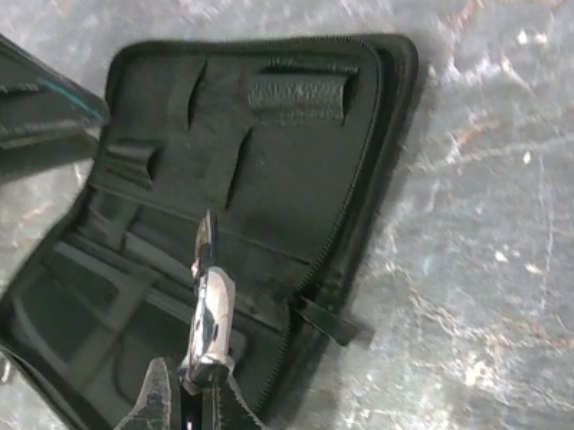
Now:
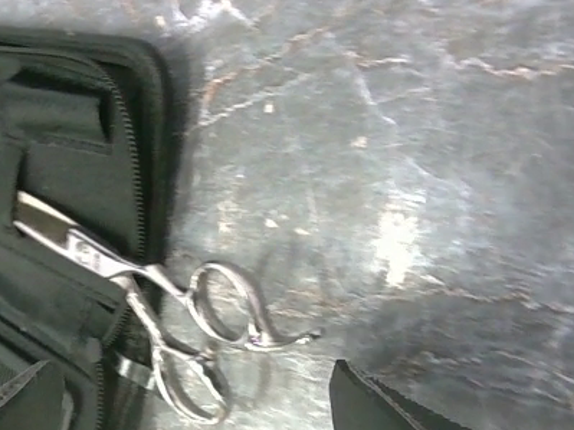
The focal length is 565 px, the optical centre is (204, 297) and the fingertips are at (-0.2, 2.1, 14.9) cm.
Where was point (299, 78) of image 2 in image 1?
[567, 138]
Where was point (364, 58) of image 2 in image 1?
out of view
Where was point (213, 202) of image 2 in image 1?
[443, 228]
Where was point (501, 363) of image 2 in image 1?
out of view
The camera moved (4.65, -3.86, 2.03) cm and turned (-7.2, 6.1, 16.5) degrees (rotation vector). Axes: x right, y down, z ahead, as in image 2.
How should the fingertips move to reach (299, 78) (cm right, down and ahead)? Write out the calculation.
In image 1: (567, 138)
Lens distortion: small
With the camera's turn undone = (567, 138) rotated by (7.2, -6.1, -16.5) degrees = (436, -19)
Shift in x = 436 − 299 = 137 px
Pixels from centre = 436 − 204 = 232 px
Depth = (focal length × move right − pixels from centre × move ahead) / shift = (565 × 4.65 − 232 × 2.03) / 137 = (2627.25 − 470.96) / 137 = 2156.29 / 137 = 15.7 cm
Right of the camera = (x − centre x) × depth / focal length = (299 − 204) × 15.7 / 565 = 2.6 cm
Down from the camera = (y − centre y) × depth / focal length = (78 − 297) × 15.7 / 565 = -6.1 cm
From the fingertips = (right, down, depth) − fingertips = (2.6, -6.1, 15.7) − (-0.2, 2.1, 14.9) = (2.8, -8.2, 0.8) cm
Between the fingers? no
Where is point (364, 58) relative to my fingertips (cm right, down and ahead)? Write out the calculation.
In image 1: out of view, so can't triangulate
Depth ≈ 14.0 cm
Right of the camera = (x − centre x) × depth / focal length = (364 − 204) × 14.0 / 565 = 4.0 cm
Down from the camera = (y − centre y) × depth / focal length = (58 − 297) × 14.0 / 565 = -5.9 cm
From the fingertips = (right, down, depth) − fingertips = (4.0, -5.9, 14.0) − (-0.2, 2.1, 14.9) = (4.2, -8.0, -0.9) cm
Between the fingers? no
